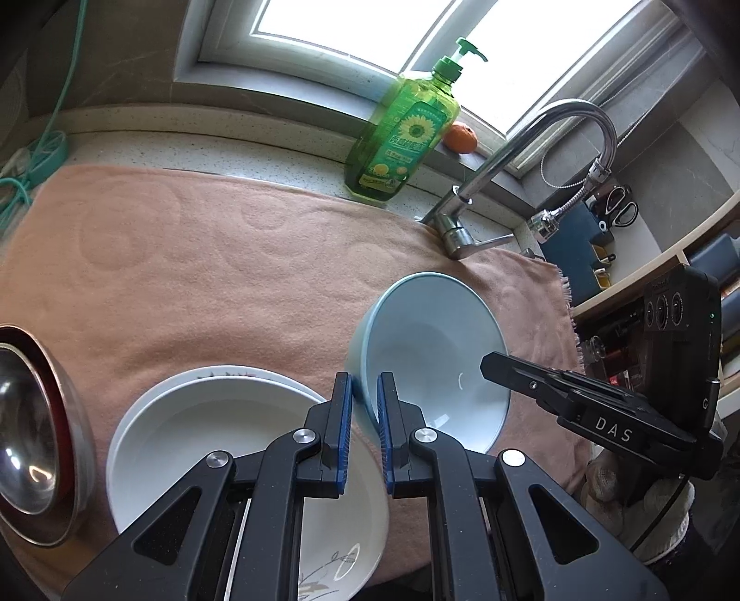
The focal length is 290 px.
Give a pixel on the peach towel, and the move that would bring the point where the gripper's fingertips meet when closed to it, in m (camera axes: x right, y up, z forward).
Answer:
(208,268), offset (-0.136, 0.068, 0.090)

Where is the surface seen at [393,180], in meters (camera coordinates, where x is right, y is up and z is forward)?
(0.041, 0.183, 0.383)

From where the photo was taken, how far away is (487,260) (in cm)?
42.8

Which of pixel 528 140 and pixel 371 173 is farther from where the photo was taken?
pixel 371 173

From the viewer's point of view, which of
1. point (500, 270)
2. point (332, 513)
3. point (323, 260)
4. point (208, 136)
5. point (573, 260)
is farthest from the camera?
point (573, 260)

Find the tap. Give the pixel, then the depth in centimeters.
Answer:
[463,235], 35.8 centimeters

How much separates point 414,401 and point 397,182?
327 mm

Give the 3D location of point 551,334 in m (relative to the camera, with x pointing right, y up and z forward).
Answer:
(0.344, -0.052, 0.440)

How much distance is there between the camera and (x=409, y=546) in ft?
0.628

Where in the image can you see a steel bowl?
(33, 430)

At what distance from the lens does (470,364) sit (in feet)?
0.580

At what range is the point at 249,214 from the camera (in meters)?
0.266

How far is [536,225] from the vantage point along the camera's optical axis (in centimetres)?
40.6

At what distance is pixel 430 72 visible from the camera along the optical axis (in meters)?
0.261

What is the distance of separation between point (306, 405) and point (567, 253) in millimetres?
636

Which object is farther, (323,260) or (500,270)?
(500,270)

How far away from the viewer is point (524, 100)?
1.546ft

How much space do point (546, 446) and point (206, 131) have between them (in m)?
0.702

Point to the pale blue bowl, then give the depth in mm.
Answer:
(430, 352), 178 mm

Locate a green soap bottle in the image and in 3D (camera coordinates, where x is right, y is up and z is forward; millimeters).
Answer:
(403, 134), at (48, 219, 312)

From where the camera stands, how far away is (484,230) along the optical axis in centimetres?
55.0

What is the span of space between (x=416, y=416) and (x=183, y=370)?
17.8cm
